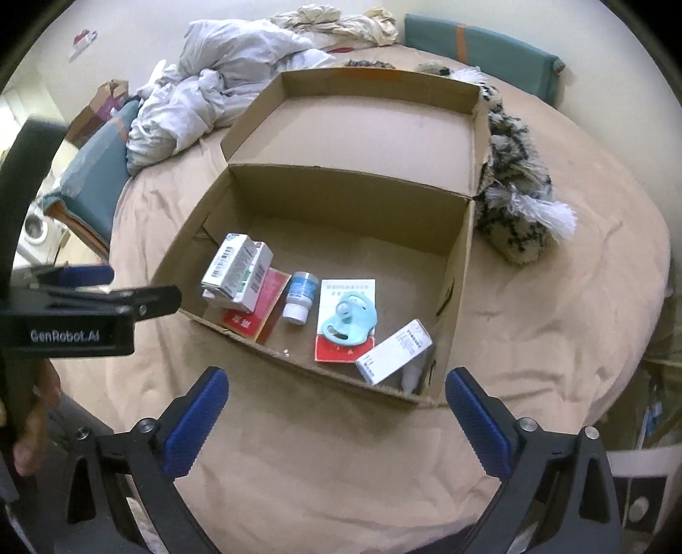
* **lens-to-pixel (498, 150) distance:** 8 inches
* **measured distance pixel (267, 434) to pixel (498, 150):** 15 inches
* **pixel (264, 288) camera depth:** 10 inches
